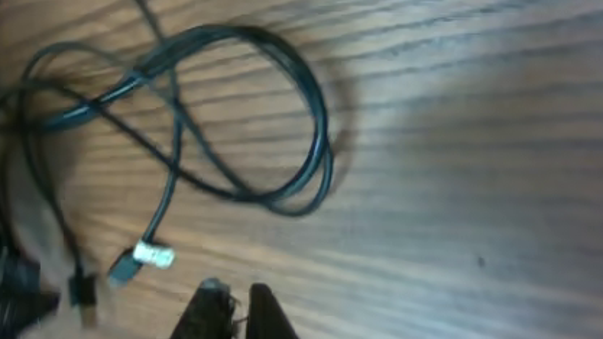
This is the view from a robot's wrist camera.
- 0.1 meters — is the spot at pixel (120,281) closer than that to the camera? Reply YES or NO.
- NO
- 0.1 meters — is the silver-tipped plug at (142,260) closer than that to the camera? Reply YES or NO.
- NO
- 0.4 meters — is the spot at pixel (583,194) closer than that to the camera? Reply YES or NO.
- YES
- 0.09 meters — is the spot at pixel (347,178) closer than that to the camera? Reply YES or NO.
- NO
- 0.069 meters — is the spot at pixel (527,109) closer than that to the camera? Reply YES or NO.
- NO
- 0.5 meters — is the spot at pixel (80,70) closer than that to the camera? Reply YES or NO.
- YES
